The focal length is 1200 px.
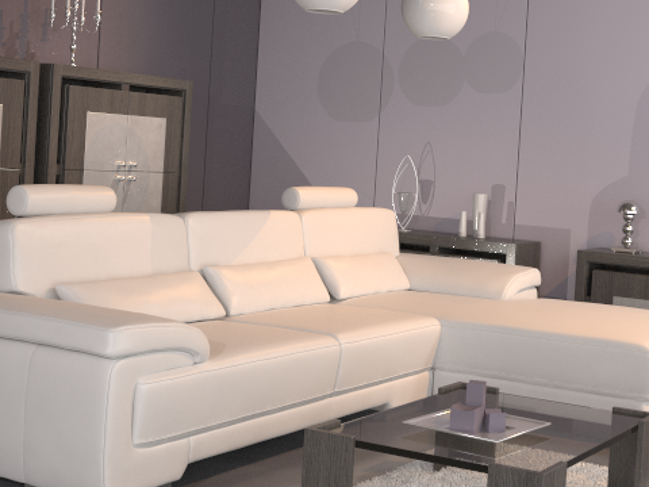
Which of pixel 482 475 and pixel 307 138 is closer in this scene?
pixel 482 475

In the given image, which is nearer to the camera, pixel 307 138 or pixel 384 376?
pixel 384 376

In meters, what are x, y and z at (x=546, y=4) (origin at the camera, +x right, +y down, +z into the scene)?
(1.33, -1.43, 7.01)

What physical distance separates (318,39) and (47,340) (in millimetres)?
4887

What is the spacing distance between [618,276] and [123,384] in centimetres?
375

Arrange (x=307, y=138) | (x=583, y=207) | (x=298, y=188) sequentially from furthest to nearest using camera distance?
(x=307, y=138) > (x=583, y=207) > (x=298, y=188)

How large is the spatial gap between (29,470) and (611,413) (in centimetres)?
171

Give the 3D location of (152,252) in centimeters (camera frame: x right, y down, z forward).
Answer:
(-60, 3, 432)

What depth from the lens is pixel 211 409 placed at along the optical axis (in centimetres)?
360

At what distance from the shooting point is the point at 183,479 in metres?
3.77

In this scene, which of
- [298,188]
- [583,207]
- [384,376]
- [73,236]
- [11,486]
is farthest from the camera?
[583,207]

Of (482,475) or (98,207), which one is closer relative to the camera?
(482,475)

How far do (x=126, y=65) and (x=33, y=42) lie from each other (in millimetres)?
715

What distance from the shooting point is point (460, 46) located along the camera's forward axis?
7348 mm

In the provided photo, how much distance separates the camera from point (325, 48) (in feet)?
25.9

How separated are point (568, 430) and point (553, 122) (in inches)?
153

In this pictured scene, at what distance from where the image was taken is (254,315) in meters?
4.51

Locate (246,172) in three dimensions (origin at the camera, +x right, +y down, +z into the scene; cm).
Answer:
(-52, -49, 825)

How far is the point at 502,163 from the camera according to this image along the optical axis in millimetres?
7219

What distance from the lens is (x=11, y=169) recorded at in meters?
6.04

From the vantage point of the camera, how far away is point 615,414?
3.65 metres

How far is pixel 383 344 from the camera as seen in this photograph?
4.37m

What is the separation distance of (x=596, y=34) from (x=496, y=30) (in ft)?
2.15
